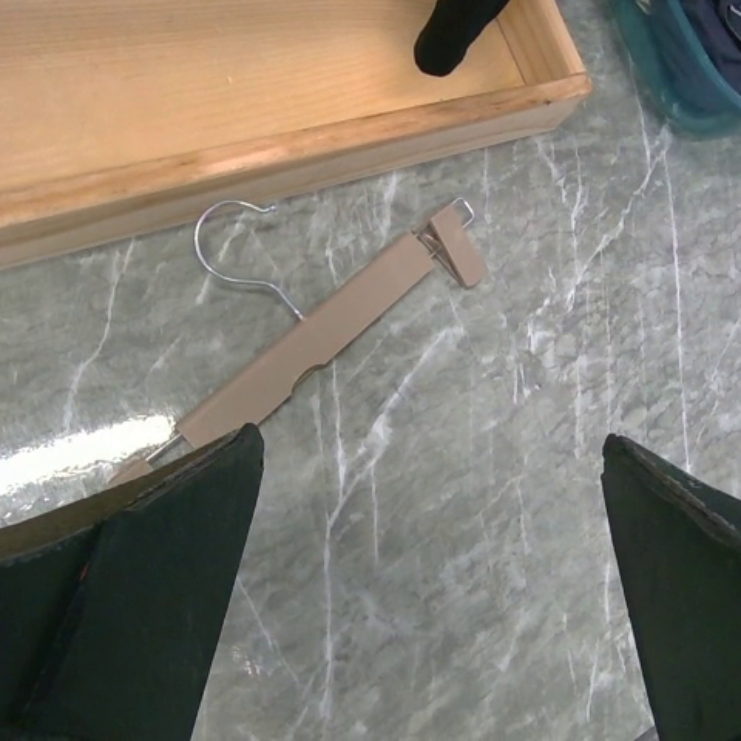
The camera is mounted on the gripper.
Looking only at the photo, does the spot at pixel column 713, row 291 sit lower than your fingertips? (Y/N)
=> N
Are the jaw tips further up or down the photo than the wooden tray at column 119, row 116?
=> down
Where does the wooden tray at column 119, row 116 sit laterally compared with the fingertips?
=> left by 19.0 centimeters
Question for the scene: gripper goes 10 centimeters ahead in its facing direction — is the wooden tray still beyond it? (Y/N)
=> Y
